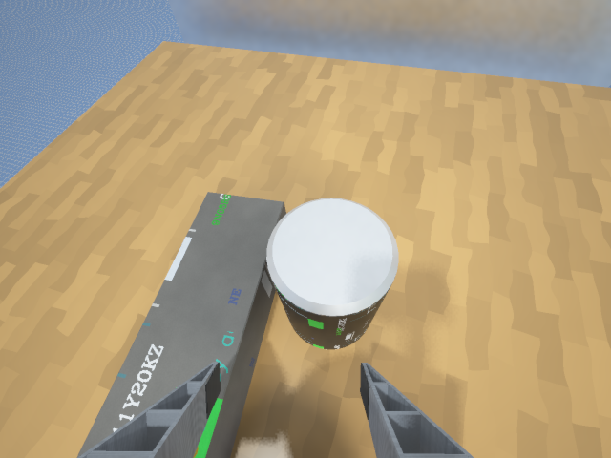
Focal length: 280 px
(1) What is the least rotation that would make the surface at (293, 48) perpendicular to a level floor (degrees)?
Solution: 0°
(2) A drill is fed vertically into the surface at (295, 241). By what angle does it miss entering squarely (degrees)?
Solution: 0°
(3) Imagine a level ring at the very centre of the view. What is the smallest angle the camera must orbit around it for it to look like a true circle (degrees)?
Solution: 32°
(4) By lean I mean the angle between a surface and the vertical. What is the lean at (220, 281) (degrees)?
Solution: 90°
